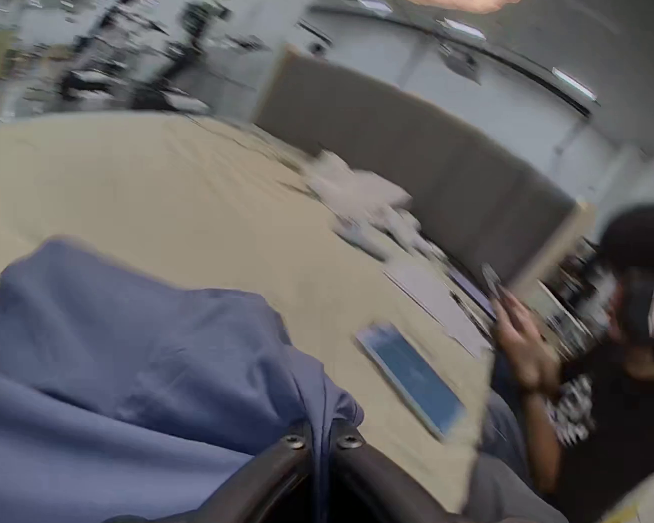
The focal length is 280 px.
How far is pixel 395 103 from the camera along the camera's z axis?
28.72 inches

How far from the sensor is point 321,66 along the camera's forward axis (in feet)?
2.736

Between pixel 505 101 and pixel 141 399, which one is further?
pixel 505 101

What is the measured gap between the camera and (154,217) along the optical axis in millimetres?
312

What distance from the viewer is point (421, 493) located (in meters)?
0.054

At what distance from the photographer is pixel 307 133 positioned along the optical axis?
2.977ft

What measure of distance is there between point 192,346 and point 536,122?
621.6 cm

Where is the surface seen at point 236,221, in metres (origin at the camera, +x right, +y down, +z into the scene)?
(-0.128, -0.060, 0.391)

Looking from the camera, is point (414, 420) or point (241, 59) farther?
point (241, 59)

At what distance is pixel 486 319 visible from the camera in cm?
51.5

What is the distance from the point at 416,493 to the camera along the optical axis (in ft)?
0.177

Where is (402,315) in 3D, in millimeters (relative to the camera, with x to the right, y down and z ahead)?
(108, 75, 389)

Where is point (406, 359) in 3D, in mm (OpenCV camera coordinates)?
(95, 113, 310)

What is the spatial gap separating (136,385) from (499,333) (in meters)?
0.527

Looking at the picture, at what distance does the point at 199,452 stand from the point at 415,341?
11.82 inches

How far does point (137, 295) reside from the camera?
0.572 ft

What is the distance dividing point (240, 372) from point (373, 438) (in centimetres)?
14.2

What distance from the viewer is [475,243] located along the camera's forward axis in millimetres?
683

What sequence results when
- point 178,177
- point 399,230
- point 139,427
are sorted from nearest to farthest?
point 139,427 → point 178,177 → point 399,230

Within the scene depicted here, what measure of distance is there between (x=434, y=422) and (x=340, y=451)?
0.223 meters

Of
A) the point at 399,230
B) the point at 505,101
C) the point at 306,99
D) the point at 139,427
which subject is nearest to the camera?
the point at 139,427

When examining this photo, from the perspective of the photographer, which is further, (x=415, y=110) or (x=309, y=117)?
(x=309, y=117)

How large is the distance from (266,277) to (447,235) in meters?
0.570
